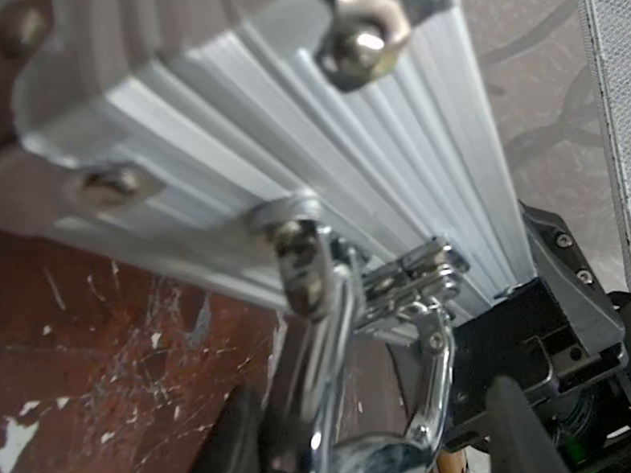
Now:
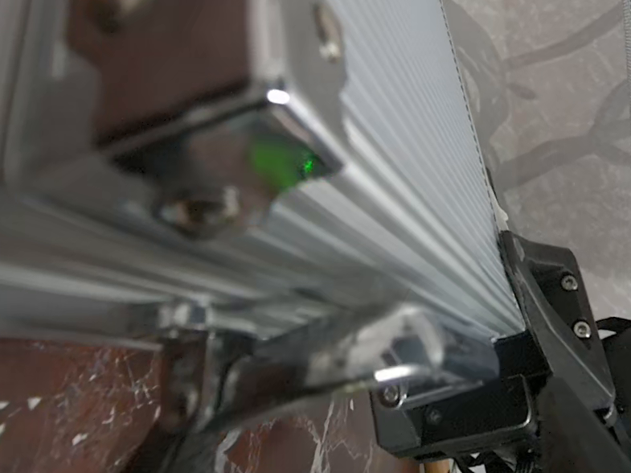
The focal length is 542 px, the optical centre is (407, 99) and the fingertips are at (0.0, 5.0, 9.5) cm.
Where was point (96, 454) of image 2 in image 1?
[124, 452]
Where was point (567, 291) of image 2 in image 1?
[563, 248]
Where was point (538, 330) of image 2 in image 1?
[548, 277]
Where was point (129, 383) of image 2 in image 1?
[148, 384]
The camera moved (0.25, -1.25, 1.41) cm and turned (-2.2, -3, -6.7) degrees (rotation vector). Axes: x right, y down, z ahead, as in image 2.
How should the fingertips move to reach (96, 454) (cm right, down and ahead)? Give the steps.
Same point in image 1: (124, 452)
Lens distortion: small
With the camera's turn undone = (124, 452) rotated by (2.2, 3, 6.7) degrees = (129, 383)
Disparity in y = 383 - 454 = -71 px
Pixels from centre = 383 - 99 = 284 px
Depth = (focal length × move down - pixels from centre × move ahead) / disparity = (542 × (-1.25) - 284 × 1.41) / (-71) = (-677.5 - 400.44) / (-71) = -1077.94 / (-71) = 15.2 cm
Right of the camera ≈ -8.8 cm
Down from the camera ≈ 9.3 cm
From the fingertips = (right, down, depth) - fingertips = (-8.8, 9.3, 15.2) - (0.0, 5.0, 9.5) = (-8.8, 4.3, 5.7) cm
Would the fingertips close on that exact spot? no
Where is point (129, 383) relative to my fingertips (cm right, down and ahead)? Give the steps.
Same point in image 1: (148, 384)
Lens distortion: small
With the camera's turn undone = (148, 384) rotated by (2.2, 3, 6.7) degrees = (158, 323)
Disparity in y = 323 - 383 = -60 px
Pixels from centre = 323 - 99 = 224 px
Depth = (focal length × move down - pixels from centre × move ahead) / disparity = (542 × (-1.25) - 224 × 1.41) / (-60) = (-677.5 - 315.84) / (-60) = -993.34 / (-60) = 16.6 cm
Right of the camera ≈ -8.5 cm
Down from the camera ≈ 8.1 cm
From the fingertips = (right, down, depth) - fingertips = (-8.5, 8.1, 16.6) - (0.0, 5.0, 9.5) = (-8.5, 3.1, 7.1) cm
Would the fingertips close on that exact spot? no
